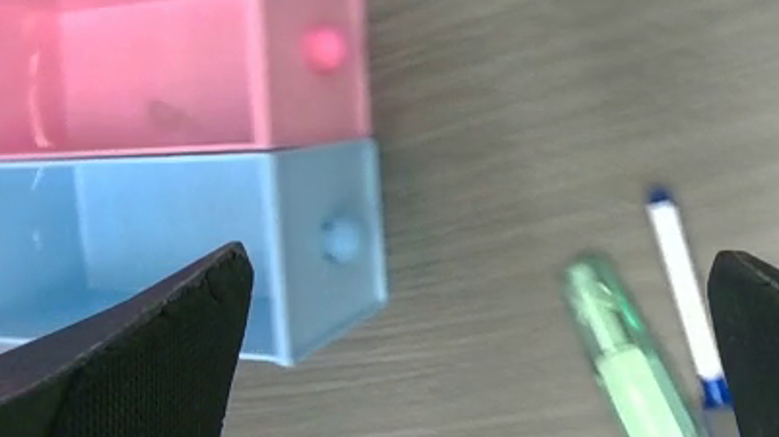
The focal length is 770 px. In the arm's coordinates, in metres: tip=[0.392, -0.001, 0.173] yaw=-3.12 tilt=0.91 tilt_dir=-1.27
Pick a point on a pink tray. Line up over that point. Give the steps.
Pink tray: pixel (224, 45)
Where the gripper would land: (622, 209)
Gap right in the picture ≈ -0.182 m
Gap up in the picture ≈ 0.070 m
Picture right, in the arm's axes = (cos(yaw), sin(yaw)) = (cos(-3.12), sin(-3.12)) = (-1.000, -0.022)
Picture up, in the arm's axes = (-sin(yaw), cos(yaw)) = (0.022, -1.000)
Move = gap right × picture right + gap up × picture up = -0.182 × (-1.000, -0.022) + 0.070 × (0.022, -1.000) = (0.184, -0.066) m
Target = tip + move = (0.392, -0.001) + (0.184, -0.066) = (0.576, -0.067) m
Distance to move = √(0.184² + (-0.066)²) = 0.195 m
Lined up before the move (within 0.02 m)? 0.195 ≥ 0.02, so no
